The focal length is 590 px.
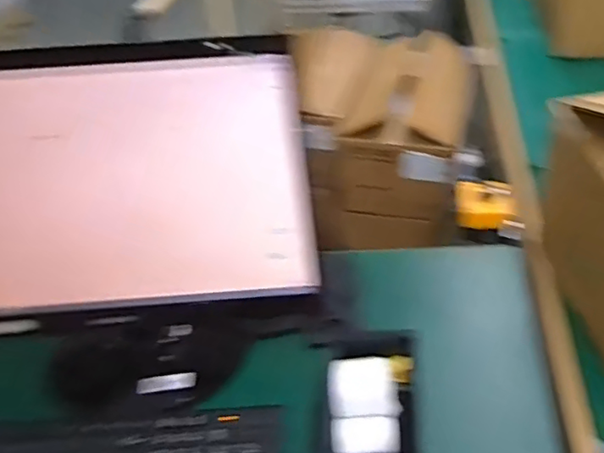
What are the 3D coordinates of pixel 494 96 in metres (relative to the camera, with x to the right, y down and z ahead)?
(0.385, -0.256, 1.142)

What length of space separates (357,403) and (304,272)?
0.542ft

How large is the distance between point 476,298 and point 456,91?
2.459ft

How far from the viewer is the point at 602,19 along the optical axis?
3.855 feet

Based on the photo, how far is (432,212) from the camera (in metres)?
1.484

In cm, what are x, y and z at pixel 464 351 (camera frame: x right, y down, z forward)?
(23.9, 18.2, 81.9)

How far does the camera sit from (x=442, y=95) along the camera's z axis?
4.714 feet

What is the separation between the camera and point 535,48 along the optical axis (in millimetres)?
1317

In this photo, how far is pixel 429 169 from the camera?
144.5 cm

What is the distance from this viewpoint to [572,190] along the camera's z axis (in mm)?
719

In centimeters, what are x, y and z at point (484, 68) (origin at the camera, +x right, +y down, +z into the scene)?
(41.1, -35.1, 129.1)

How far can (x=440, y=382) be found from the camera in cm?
82.6

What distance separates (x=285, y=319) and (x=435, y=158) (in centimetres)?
77.5

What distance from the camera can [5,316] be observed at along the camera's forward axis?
0.798 m

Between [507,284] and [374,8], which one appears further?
[374,8]

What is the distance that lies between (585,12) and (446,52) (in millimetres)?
341

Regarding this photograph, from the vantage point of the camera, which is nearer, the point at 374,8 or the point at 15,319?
the point at 15,319

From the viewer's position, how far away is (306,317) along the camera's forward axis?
2.671 ft

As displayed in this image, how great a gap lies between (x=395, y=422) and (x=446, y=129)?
0.929 meters

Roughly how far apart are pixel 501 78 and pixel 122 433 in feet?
3.019
